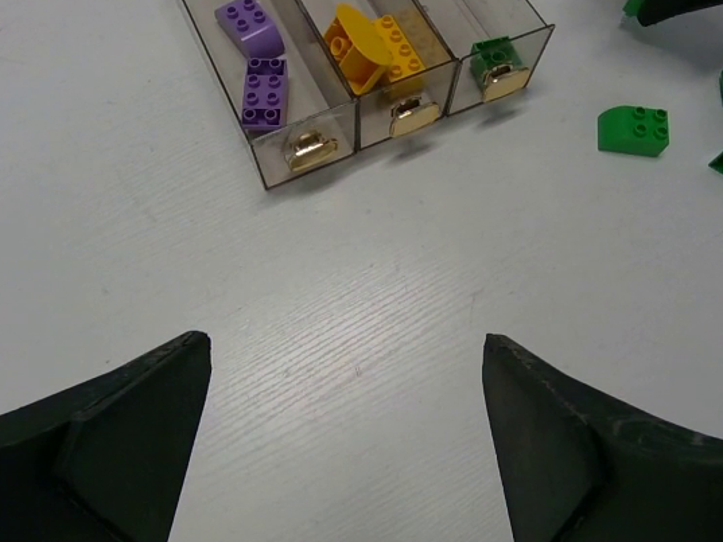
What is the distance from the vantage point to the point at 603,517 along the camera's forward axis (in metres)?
0.074

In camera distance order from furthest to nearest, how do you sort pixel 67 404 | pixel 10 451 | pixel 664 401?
pixel 664 401 → pixel 67 404 → pixel 10 451

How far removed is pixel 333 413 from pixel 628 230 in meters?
0.260

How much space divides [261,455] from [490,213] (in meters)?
0.240

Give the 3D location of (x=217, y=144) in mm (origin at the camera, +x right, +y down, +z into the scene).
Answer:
(-115, -101, 424)

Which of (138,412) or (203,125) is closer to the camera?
(138,412)

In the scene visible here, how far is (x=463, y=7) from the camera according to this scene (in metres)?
0.476

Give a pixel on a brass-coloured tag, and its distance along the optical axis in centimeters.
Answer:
(303, 151), 37.6 centimeters

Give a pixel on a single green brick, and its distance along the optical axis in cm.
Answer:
[494, 55], 38.6 cm

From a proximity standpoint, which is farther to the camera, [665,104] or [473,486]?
[665,104]

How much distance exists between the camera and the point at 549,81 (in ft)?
1.472

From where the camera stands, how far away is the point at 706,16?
47.5cm

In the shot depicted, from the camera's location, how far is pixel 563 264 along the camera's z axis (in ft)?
1.280

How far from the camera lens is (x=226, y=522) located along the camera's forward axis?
327 millimetres

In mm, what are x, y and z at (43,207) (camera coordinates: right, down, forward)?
(-243, -48, 403)

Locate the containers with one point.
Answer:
[313, 42]

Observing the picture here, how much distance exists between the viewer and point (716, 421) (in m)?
0.351

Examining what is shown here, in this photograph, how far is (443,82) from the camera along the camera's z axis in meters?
0.387

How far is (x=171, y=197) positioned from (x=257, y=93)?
104mm

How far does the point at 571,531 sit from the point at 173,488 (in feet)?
0.284
